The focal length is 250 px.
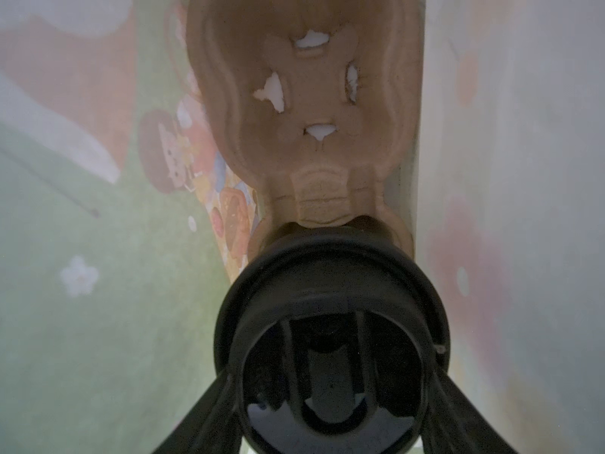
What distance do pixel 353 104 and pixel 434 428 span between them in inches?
5.89

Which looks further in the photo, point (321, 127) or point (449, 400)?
point (321, 127)

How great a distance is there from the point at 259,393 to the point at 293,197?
0.325ft

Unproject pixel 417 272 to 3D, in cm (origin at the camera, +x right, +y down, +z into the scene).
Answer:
(3.8, 1.4, 8.0)

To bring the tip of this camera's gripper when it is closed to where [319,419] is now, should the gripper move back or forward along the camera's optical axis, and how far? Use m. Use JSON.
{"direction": "back", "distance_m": 0.017}

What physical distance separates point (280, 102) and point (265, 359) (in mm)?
132

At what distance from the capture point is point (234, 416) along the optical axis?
74 millimetres

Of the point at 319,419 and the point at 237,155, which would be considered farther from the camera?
the point at 237,155

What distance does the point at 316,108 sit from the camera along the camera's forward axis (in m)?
0.157

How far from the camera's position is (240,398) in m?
0.077

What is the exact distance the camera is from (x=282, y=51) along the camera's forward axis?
5.57 inches

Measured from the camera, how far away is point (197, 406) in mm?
70

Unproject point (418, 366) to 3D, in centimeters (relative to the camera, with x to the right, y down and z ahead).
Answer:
(3.4, 3.8, 7.2)

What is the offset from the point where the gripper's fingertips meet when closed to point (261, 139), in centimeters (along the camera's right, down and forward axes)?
(-3.2, -9.6, 5.3)

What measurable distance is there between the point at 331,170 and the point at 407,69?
0.060 meters

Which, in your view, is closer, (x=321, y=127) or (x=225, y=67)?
(x=225, y=67)

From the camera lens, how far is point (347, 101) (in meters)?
0.151

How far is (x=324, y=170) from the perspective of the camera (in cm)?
14.5

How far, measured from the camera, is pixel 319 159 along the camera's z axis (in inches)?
5.81

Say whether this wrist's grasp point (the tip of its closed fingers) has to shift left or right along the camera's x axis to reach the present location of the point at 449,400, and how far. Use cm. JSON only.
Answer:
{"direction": "right", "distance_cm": 3.5}

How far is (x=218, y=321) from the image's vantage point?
8.8 centimetres

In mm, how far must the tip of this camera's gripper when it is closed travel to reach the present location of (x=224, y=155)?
108

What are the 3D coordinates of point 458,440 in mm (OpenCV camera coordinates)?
(45, 57, 69)

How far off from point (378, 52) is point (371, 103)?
0.076ft

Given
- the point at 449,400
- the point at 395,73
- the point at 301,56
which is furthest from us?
the point at 301,56

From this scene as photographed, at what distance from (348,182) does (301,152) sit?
34 mm

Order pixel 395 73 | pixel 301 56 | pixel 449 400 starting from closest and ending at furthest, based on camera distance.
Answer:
1. pixel 449 400
2. pixel 395 73
3. pixel 301 56
